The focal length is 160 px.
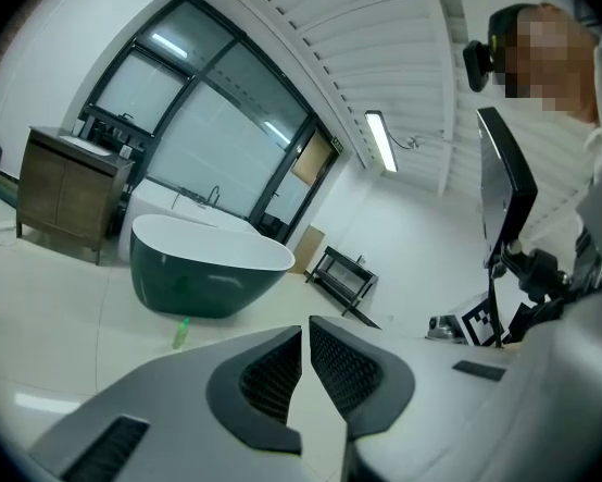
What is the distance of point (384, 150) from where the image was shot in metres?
1.908

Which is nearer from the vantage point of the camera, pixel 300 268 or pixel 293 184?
pixel 293 184

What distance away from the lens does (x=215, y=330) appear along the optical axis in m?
1.020

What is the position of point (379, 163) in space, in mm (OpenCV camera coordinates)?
(1625, -1601, 3007)

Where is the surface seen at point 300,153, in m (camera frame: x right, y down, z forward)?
(-0.013, -1.376, 2.410)

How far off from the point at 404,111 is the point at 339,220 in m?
2.186

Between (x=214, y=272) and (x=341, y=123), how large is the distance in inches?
102.09

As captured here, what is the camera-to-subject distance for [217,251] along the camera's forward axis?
139.4 cm

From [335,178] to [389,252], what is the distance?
5.359 ft

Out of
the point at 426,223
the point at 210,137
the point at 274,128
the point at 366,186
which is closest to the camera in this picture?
the point at 210,137

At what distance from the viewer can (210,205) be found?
189.0cm

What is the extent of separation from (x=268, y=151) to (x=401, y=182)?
2.494 m

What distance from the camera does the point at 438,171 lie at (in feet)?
6.632

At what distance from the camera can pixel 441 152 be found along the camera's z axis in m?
1.661

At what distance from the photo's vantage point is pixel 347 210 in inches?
126.96

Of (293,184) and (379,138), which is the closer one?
(379,138)

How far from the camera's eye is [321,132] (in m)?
2.424

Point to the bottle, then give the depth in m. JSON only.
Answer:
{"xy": [180, 333], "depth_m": 0.694}
